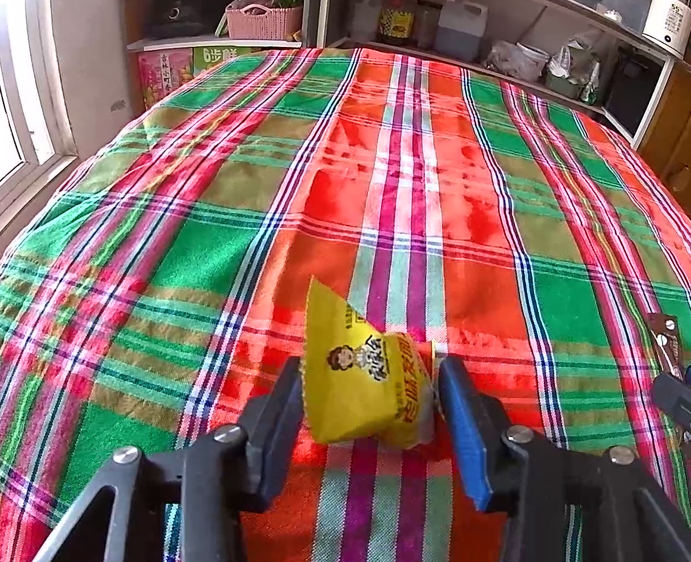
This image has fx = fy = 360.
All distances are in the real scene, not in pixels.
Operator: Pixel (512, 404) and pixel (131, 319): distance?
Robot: 161 mm
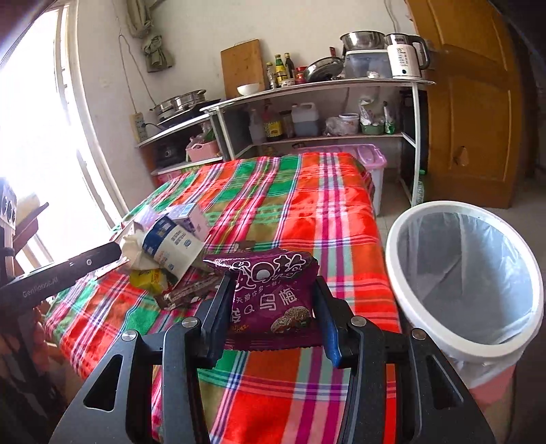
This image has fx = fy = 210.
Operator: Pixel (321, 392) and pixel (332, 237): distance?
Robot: 173 mm
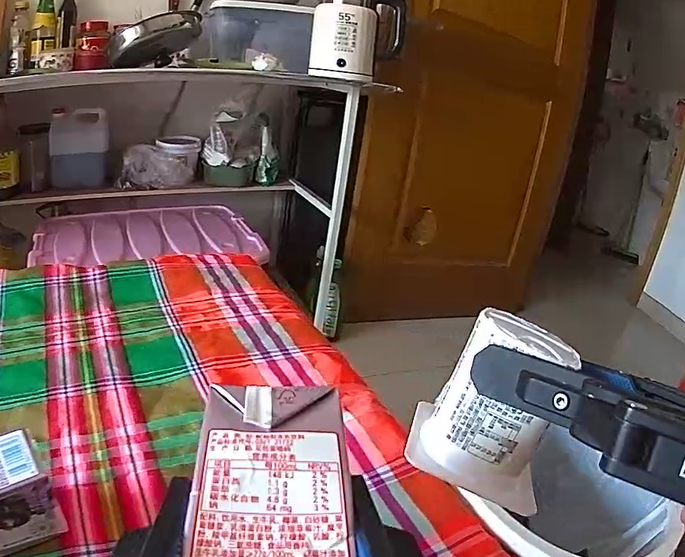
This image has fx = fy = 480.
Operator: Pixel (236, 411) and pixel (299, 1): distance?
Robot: 1298 mm
